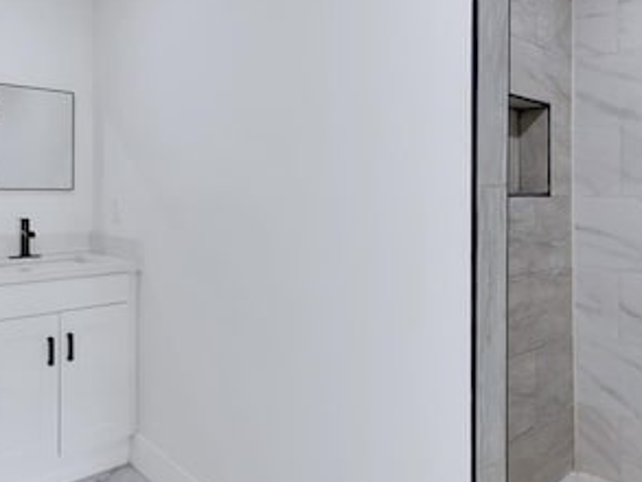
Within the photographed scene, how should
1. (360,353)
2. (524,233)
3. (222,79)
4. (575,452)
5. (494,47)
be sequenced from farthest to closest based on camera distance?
(575,452)
(524,233)
(222,79)
(360,353)
(494,47)

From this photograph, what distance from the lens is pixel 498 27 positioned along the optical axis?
4.60 ft

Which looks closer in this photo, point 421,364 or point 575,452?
point 421,364

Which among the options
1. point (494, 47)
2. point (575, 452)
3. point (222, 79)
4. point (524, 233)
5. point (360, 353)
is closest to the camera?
point (494, 47)

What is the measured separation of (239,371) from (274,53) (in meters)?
1.13

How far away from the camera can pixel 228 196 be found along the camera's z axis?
6.68ft

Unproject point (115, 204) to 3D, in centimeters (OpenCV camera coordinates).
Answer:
(-107, -19, 275)

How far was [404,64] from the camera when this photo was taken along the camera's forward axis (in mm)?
1479

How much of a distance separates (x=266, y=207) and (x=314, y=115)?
367 mm

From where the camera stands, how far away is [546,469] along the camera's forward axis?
269cm

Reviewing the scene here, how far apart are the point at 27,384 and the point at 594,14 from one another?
2.99m

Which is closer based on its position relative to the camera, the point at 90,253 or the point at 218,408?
the point at 218,408

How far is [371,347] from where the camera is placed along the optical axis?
5.34 feet

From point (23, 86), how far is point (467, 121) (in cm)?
231

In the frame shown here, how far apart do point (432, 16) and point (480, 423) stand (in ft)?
3.24

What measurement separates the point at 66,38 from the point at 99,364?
1.71 meters

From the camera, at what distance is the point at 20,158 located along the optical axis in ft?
8.66

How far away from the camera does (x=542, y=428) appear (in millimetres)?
2643

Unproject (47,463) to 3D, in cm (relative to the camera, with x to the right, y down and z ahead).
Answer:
(-119, 95, 234)

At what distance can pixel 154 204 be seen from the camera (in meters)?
2.45

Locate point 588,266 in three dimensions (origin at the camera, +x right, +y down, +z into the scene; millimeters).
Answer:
(1179, 97, 2811)

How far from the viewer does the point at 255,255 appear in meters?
1.95

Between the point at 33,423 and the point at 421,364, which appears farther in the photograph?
the point at 33,423
